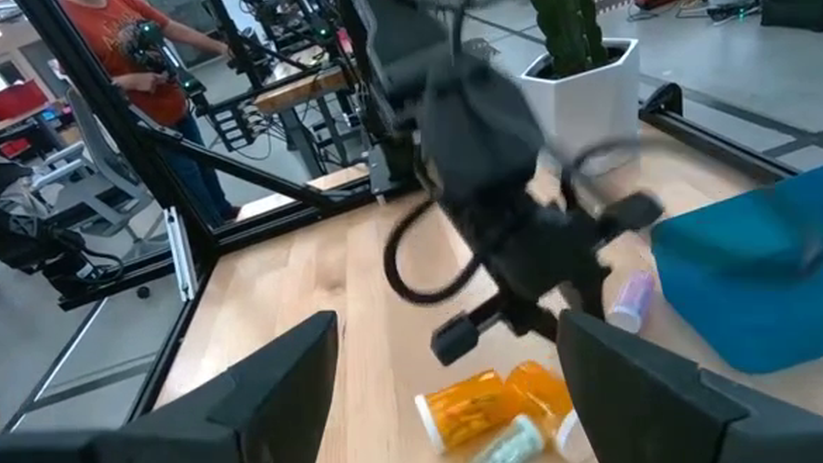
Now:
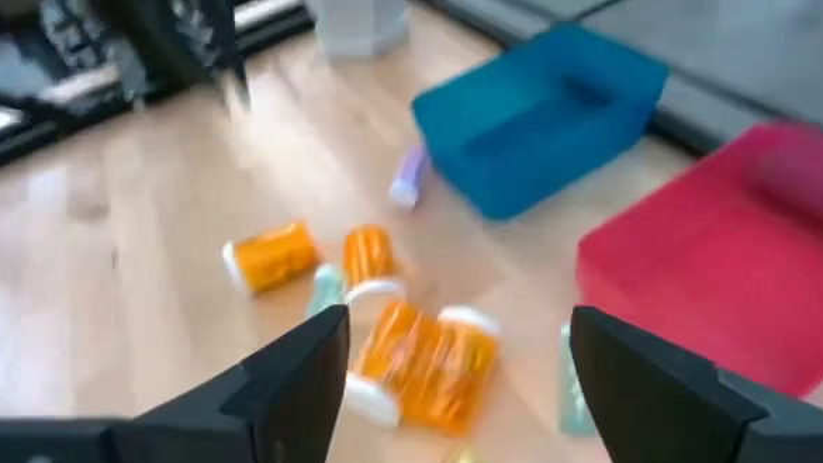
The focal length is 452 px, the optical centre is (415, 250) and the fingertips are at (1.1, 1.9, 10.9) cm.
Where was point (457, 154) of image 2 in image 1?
[699, 289]
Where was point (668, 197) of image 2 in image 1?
out of view
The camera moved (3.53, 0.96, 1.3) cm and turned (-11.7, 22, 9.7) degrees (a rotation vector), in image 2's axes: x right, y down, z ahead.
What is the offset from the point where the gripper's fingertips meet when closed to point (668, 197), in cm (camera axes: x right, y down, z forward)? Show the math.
In image 1: out of view, so can't triangulate
Depth ≈ 30.2 cm
Right of the camera ≈ 17.1 cm
Down from the camera ≈ -3.6 cm
From the fingertips = (right, down, depth) - fingertips = (17.1, -3.6, 30.2) - (1.1, 1.9, 10.9) = (16.0, -5.5, 19.3) cm
Would the fingertips close on that exact spot? no
